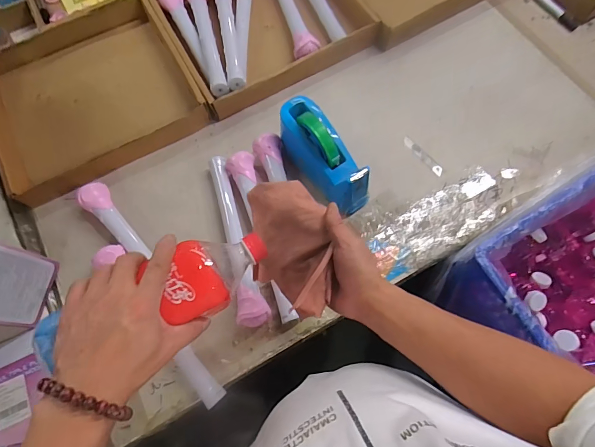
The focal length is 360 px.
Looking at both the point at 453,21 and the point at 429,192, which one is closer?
the point at 429,192

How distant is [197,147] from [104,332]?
503mm

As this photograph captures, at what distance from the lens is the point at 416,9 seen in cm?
74.3

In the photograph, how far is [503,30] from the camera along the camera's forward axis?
2.479 ft

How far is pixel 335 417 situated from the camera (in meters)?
0.301

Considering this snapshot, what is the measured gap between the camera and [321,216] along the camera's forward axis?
1.303ft

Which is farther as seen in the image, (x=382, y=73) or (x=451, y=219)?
(x=382, y=73)

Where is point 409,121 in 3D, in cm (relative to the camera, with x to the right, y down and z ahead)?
(22.2, -20.2, 71.6)

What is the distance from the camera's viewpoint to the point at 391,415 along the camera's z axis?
0.284 m

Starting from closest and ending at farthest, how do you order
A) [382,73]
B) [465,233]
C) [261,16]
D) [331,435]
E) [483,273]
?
[331,435] < [483,273] < [465,233] < [382,73] < [261,16]

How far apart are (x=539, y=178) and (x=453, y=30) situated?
359 mm

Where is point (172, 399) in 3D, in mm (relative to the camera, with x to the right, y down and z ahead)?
(-195, 275, 558)

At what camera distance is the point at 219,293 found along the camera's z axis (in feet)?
1.112

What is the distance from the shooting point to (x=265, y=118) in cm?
72.7

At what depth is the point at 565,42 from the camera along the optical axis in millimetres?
774

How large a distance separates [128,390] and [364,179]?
436 millimetres

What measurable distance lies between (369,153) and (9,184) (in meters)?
0.649

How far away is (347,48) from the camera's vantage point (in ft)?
2.387

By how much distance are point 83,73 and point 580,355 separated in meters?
1.064

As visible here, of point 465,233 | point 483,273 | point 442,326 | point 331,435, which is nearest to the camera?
point 331,435

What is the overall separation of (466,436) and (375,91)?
61.6 cm

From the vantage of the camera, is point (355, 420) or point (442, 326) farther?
point (442, 326)

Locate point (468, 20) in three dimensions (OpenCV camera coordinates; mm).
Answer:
(362, -429, 764)
